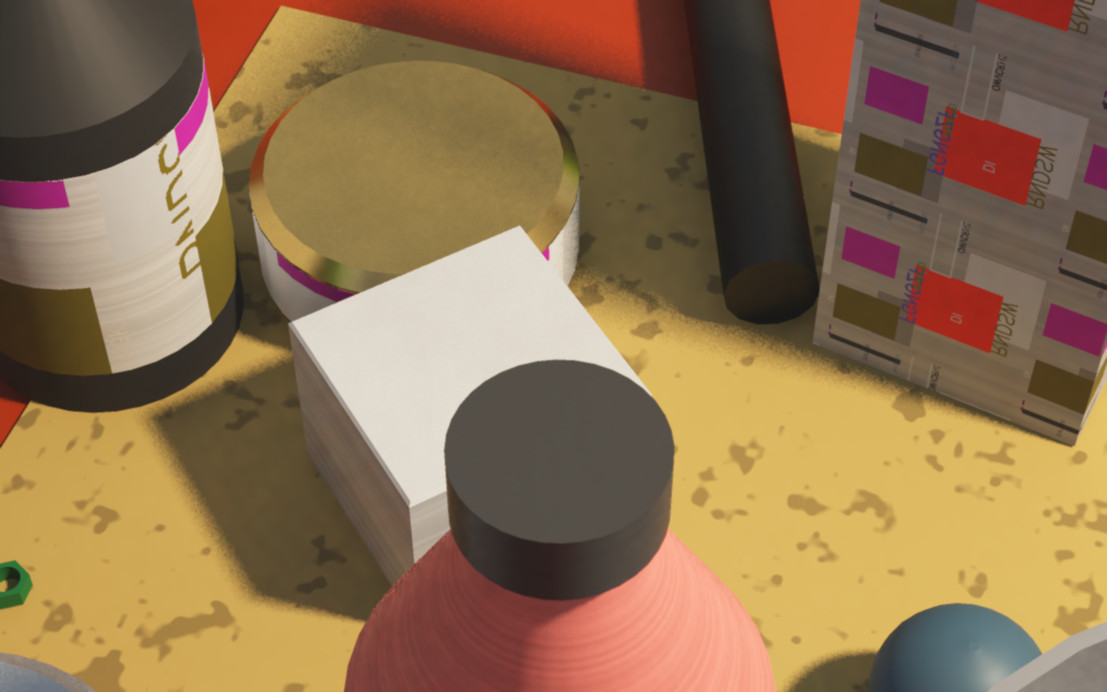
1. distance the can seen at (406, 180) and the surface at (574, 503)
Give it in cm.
28.1
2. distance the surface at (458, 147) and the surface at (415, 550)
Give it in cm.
12.5
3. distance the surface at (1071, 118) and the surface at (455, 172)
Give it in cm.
16.1
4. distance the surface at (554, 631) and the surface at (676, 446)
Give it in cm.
24.8
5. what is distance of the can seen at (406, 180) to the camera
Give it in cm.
54.2
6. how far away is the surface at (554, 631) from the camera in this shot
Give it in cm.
28.5
